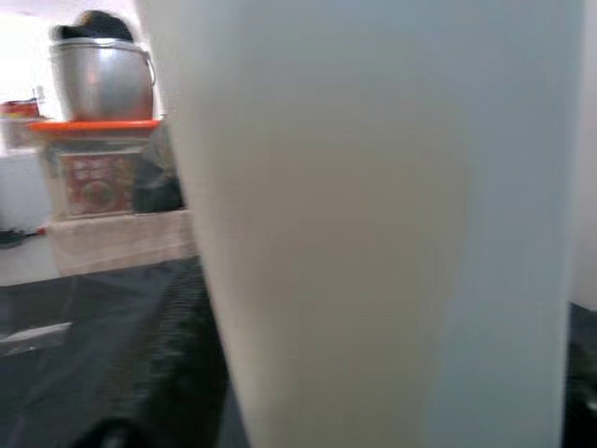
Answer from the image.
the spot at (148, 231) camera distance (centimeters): 110.0
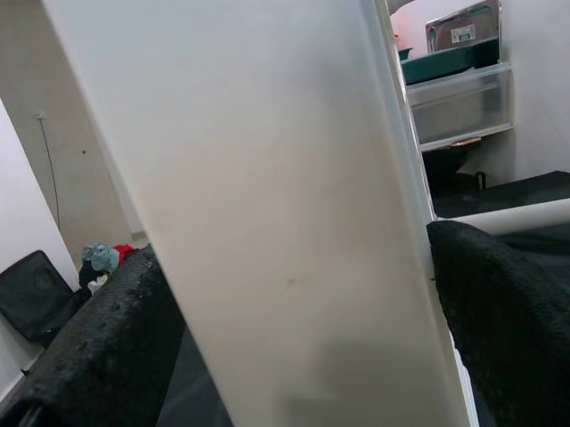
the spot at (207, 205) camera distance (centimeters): 7.2
